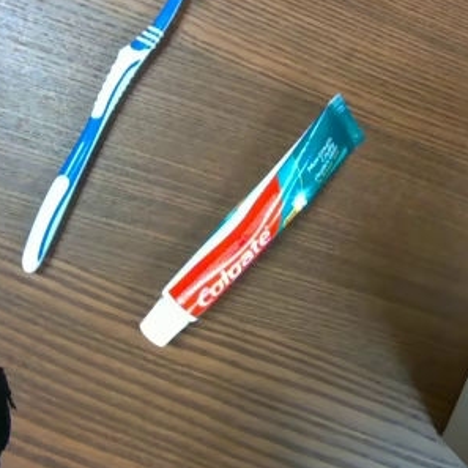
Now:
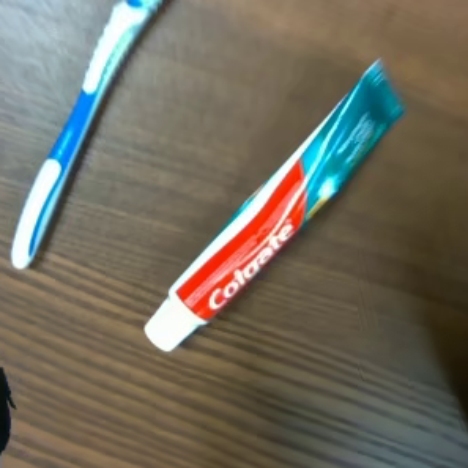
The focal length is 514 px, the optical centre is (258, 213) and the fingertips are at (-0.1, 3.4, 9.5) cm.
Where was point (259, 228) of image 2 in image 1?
[241, 235]
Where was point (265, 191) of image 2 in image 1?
[246, 203]
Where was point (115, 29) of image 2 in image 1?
[120, 67]
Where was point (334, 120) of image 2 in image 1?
[304, 143]
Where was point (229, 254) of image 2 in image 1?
[215, 258]
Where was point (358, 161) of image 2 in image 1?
[325, 178]
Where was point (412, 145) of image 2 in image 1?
[371, 165]
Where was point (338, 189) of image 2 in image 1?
[308, 202]
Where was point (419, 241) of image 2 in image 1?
[380, 248]
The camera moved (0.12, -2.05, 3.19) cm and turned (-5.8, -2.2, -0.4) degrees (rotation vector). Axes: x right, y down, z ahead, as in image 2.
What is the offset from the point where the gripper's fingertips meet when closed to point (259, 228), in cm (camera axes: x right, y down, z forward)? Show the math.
Same point in image 1: (241, 235)
Lens distortion: small
Without the rotation = (241, 235) rotated by (5.8, 2.2, 0.4) degrees = (261, 183)
Parallax in y = 183 - 228 = -45 px
Pixels from centre = 183 - 213 = -30 px
Depth = (focal length * move down - pixels from centre * move ahead) / parallax = (514 * (-2.05) - (-30) * 3.19) / (-45) = (-1053.7 - (-95.7)) / (-45) = -958 / (-45) = 21.3 cm
Right of the camera = (x - centre x) * depth / focal length = (259 - 258) * 21.3 / 514 = 0.0 cm
Down from the camera = (y - centre y) * depth / focal length = (228 - 213) * 21.3 / 514 = 0.6 cm
Offset = (right, down, depth) - fingertips = (0.0, 0.6, 21.3) - (-0.1, 3.4, 9.5) = (0.1, -2.8, 11.8) cm
Is that point where the fingertips would close? no
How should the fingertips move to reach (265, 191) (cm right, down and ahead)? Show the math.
Same point in image 1: (246, 203)
Lens distortion: small
Without the rotation = (246, 203) rotated by (5.8, 2.2, 0.4) degrees = (266, 151)
Parallax in y = 151 - 191 = -40 px
Pixels from centre = 151 - 213 = -62 px
Depth = (focal length * move down - pixels from centre * move ahead) / parallax = (514 * (-2.05) - (-62) * 3.19) / (-40) = (-1053.7 - (-197.78)) / (-40) = -855.92 / (-40) = 21.4 cm
Right of the camera = (x - centre x) * depth / focal length = (265 - 258) * 21.4 / 514 = 0.3 cm
Down from the camera = (y - centre y) * depth / focal length = (191 - 213) * 21.4 / 514 = -0.9 cm
Offset = (right, down, depth) - fingertips = (0.3, -0.9, 21.4) - (-0.1, 3.4, 9.5) = (0.4, -4.3, 11.9) cm
Is that point where the fingertips would close? no
